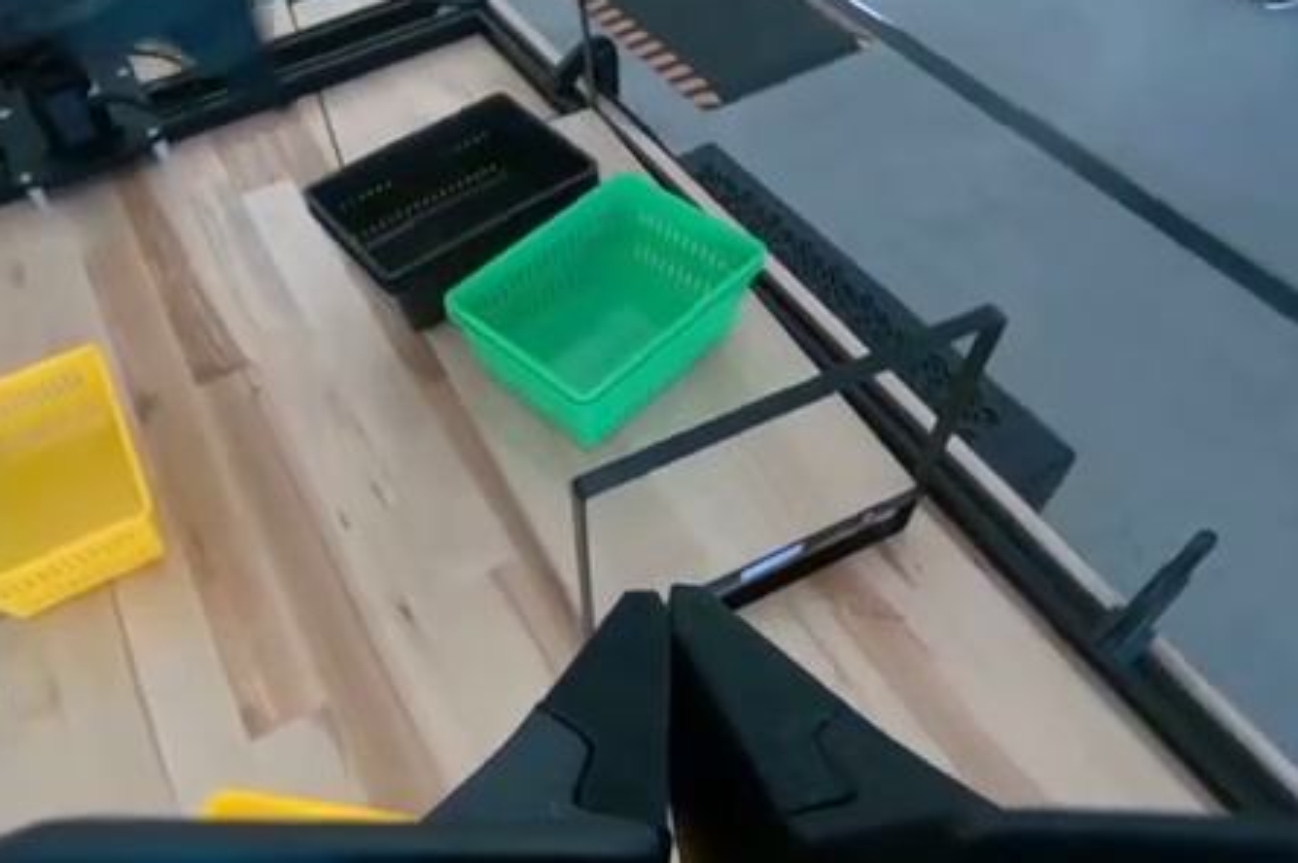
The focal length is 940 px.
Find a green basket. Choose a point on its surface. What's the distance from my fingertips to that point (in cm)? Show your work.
Where the fingertips would meet: pixel (657, 628), depth ≈ 10.9 cm
Green basket: pixel (596, 307), depth ≈ 60.0 cm
Ahead = object depth − fingertip depth = 60.0 − 10.9 = 49.1 cm
Right of the fingertips ≈ 0.9 cm
Down from the fingertips ≈ -12.1 cm
Distance = √(ahead² + right² + down²) = √(49.1² + 0.9² + (-12.1)²) = 50.6 cm
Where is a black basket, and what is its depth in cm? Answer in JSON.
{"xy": [441, 199], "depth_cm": 66.5}
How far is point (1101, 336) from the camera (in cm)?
173.7
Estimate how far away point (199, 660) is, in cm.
52.8
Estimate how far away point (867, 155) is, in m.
2.101
